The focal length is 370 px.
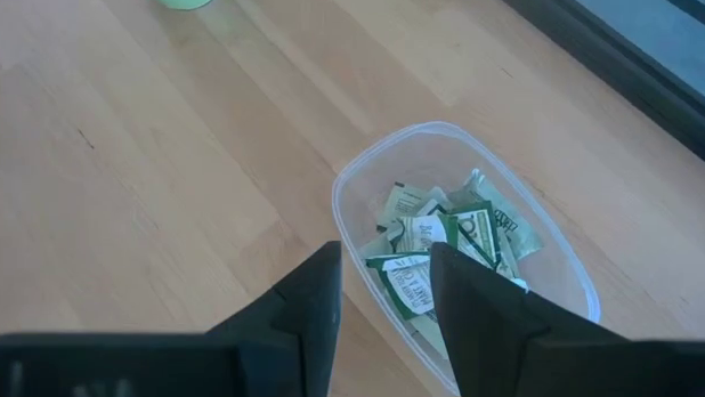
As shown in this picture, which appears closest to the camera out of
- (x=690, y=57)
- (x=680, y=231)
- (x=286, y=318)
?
(x=286, y=318)

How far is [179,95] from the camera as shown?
278mm

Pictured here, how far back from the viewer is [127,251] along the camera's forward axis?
0.801 ft

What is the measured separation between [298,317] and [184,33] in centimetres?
30.6

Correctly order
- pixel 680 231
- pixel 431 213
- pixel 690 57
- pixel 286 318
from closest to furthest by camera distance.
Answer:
1. pixel 286 318
2. pixel 431 213
3. pixel 680 231
4. pixel 690 57

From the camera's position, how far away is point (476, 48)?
0.28 m

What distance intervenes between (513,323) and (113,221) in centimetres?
26.8

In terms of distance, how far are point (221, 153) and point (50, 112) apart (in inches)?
5.55

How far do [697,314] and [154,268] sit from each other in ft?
1.11

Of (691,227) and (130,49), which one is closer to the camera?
(691,227)

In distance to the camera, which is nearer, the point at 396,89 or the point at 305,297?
the point at 305,297

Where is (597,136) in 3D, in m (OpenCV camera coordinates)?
(0.171, -0.044, 0.259)

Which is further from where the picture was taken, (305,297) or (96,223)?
(96,223)

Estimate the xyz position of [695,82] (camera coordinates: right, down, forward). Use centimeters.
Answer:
(23.5, -7.9, 25.4)

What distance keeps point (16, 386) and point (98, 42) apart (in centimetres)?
34.3

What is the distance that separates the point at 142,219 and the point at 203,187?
0.05 metres

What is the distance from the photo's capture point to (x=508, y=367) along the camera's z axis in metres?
0.06

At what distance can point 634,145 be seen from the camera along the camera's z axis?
0.26 meters

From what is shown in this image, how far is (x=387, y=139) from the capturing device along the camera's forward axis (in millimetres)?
262

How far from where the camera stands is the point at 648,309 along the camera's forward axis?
22.5 centimetres

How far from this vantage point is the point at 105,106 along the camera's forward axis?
0.28 m

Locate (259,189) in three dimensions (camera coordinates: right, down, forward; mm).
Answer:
(-64, -6, 254)

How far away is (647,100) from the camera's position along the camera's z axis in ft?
0.85
